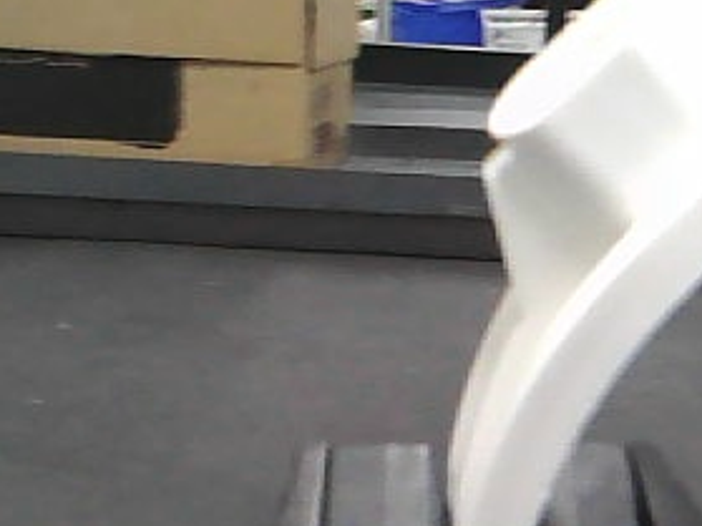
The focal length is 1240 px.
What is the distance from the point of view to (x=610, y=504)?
0.10m

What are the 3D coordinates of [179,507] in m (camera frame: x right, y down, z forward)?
(-0.094, 0.136, 0.717)

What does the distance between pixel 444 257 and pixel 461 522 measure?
3.231ft

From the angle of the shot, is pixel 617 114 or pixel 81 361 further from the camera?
pixel 81 361

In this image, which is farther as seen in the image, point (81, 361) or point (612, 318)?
point (81, 361)

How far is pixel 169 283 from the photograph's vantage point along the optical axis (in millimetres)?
1025

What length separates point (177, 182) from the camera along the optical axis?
1.07 meters

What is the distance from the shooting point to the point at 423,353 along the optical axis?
0.90 m

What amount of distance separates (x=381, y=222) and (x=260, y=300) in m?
0.14

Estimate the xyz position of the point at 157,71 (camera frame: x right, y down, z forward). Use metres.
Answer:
(-0.164, -0.164, 1.073)

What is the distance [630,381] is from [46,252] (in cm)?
51.8

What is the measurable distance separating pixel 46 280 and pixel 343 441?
1.182ft

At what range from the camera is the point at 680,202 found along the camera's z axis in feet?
0.27

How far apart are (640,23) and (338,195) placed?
967mm

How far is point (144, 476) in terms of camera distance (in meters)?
0.75

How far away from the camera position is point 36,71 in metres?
1.09

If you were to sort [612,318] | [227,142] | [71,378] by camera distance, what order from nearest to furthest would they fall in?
[612,318], [71,378], [227,142]

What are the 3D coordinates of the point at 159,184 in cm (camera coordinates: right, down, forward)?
(-16.2, -6.7, 107.9)

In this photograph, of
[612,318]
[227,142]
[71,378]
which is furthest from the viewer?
[227,142]

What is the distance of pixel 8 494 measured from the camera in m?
0.73

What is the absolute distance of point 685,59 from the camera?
0.09 m

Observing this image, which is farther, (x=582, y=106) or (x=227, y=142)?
(x=227, y=142)

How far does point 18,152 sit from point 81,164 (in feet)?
0.17
